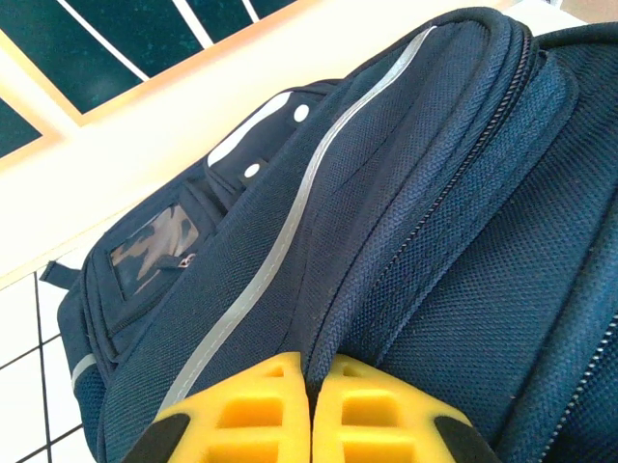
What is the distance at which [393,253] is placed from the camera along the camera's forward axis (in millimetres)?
84

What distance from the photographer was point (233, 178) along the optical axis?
353 mm

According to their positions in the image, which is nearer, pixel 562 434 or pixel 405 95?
pixel 562 434

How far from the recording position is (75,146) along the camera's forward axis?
0.393 m

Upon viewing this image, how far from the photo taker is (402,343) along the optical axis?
8.6 centimetres

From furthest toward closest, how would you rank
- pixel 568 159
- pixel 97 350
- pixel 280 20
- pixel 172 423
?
pixel 280 20 > pixel 97 350 > pixel 568 159 > pixel 172 423

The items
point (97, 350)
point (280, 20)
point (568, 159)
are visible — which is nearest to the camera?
point (568, 159)

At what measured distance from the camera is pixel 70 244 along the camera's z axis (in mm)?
449

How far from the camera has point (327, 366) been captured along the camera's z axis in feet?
0.252

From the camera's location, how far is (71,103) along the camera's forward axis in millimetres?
364

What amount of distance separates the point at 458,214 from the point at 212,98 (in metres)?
0.391

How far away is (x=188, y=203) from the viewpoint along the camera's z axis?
0.353 meters

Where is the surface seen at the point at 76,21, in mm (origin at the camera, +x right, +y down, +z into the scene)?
(-197, -181, 322)

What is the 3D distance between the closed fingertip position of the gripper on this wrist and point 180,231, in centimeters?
27.4

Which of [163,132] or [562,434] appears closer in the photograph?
[562,434]

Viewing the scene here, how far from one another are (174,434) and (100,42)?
0.385 m

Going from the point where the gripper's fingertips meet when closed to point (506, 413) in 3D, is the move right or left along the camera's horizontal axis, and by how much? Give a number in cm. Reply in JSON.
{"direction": "right", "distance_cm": 3.8}

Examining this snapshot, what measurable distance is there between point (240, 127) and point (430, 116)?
0.322 meters

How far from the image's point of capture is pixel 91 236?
1.469 ft

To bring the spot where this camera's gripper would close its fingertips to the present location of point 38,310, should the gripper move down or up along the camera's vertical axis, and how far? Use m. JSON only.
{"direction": "down", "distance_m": 0.048}

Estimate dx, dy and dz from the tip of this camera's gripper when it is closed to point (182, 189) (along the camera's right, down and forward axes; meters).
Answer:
(-0.119, -0.076, 0.268)

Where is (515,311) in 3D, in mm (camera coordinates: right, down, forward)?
(44, 16, 80)

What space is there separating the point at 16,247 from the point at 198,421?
0.493m

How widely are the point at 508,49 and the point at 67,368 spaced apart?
0.426 meters

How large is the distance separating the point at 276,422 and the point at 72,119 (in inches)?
16.03

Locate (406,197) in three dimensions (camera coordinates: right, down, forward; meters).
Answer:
(0.021, -0.008, 0.082)

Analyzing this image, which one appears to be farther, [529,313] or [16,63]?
[16,63]
